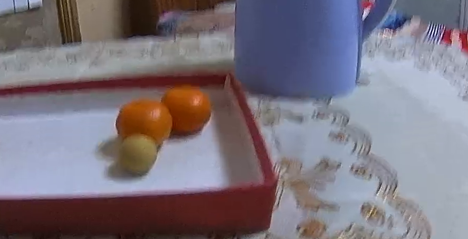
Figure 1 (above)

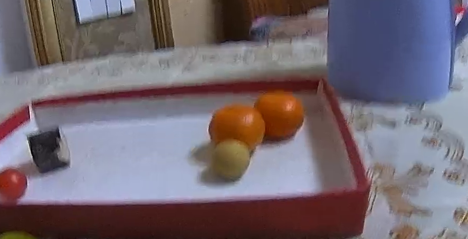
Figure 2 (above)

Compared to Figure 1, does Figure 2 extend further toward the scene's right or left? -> left
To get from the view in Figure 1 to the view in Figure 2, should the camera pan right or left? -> left
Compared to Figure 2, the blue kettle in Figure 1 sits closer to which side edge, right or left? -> left
